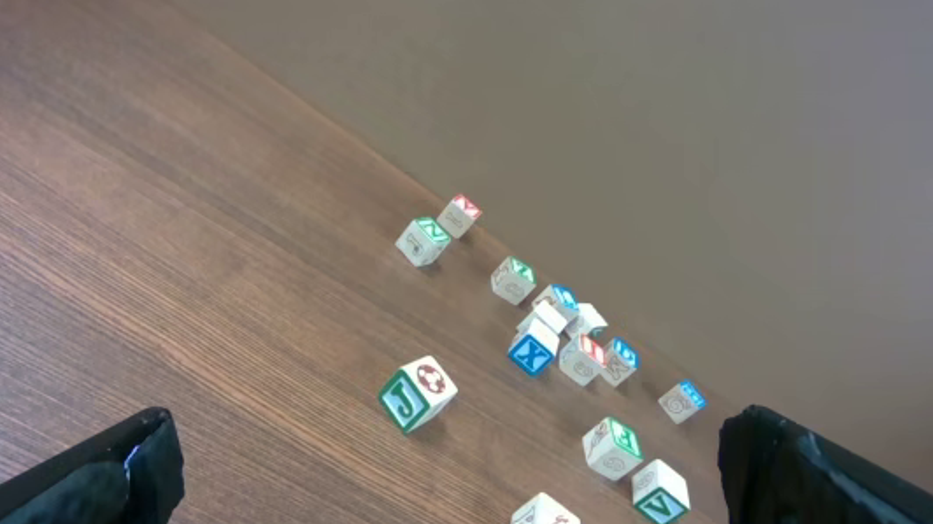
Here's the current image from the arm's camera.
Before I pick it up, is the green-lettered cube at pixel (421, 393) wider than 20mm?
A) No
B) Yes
B
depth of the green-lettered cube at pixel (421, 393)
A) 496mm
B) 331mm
B
